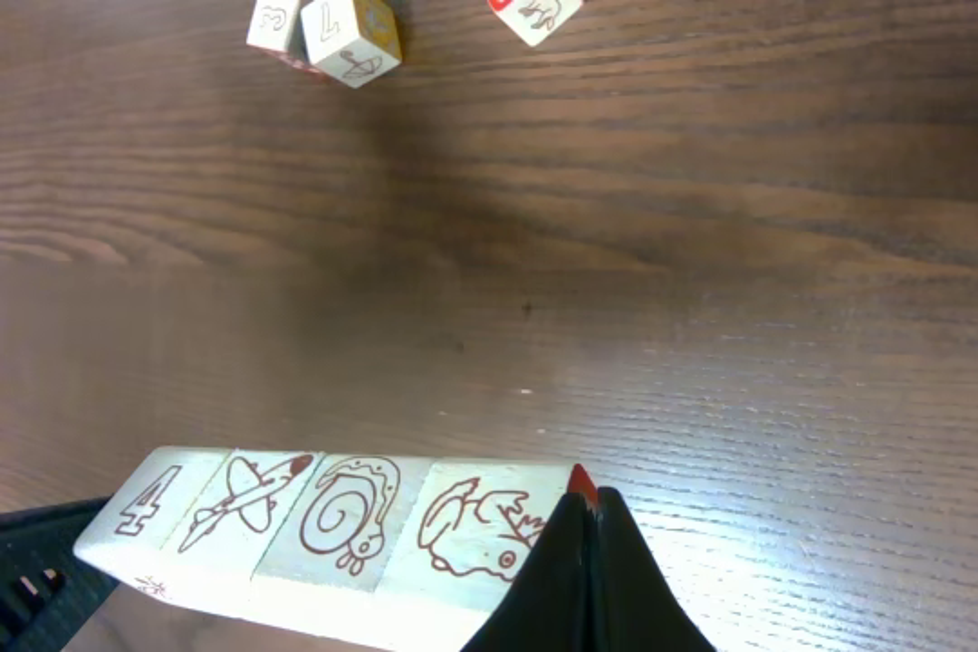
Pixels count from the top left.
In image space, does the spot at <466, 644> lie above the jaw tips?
No.
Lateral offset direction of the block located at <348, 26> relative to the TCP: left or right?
From what I can see, left.
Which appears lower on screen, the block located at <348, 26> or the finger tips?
In the image, the finger tips appear lower than the block located at <348, 26>.
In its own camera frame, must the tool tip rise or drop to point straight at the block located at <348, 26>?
Up, in the image.
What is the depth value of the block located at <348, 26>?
The depth is 254 mm.
